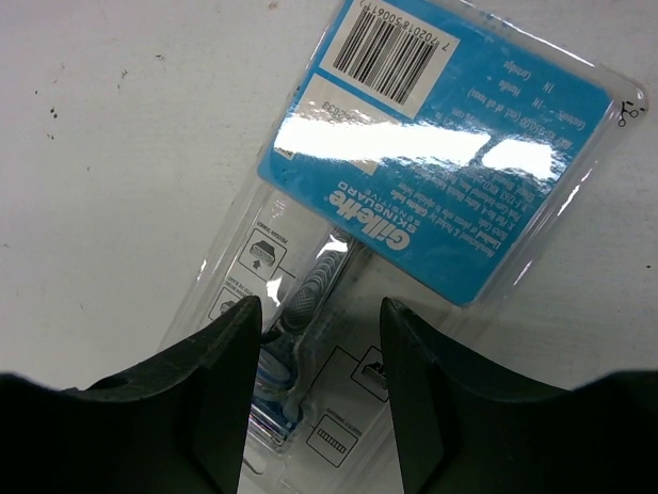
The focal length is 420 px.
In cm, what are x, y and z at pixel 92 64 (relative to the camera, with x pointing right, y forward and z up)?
(-10.1, 17.7, 7.8)

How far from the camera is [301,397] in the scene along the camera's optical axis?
16.2 cm

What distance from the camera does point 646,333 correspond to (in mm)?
129

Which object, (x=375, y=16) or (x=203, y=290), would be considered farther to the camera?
(x=203, y=290)

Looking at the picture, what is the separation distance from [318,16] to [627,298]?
138mm

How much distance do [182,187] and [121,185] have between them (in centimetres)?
3.1

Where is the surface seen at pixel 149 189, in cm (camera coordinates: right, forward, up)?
(-7.5, 17.5, 2.4)

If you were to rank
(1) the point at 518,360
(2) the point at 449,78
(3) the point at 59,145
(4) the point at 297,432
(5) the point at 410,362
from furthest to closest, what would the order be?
(3) the point at 59,145 → (4) the point at 297,432 → (1) the point at 518,360 → (2) the point at 449,78 → (5) the point at 410,362

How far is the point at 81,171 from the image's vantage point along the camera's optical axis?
7.23 inches

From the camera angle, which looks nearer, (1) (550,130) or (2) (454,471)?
(2) (454,471)

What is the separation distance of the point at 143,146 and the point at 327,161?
0.090m

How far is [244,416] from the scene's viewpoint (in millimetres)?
118

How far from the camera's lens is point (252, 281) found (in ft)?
0.540

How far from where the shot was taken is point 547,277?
13.5 cm

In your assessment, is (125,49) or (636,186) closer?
(636,186)

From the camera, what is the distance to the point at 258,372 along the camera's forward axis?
0.499 feet

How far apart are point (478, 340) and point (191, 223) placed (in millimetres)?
118

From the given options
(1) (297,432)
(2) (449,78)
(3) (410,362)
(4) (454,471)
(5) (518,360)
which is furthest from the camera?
(1) (297,432)

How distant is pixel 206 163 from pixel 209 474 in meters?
0.116

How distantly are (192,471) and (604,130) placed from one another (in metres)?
0.141

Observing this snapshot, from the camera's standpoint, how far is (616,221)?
0.128 m

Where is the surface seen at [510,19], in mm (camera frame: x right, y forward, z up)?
(57, 131, 71)

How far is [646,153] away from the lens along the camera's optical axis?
0.124 m
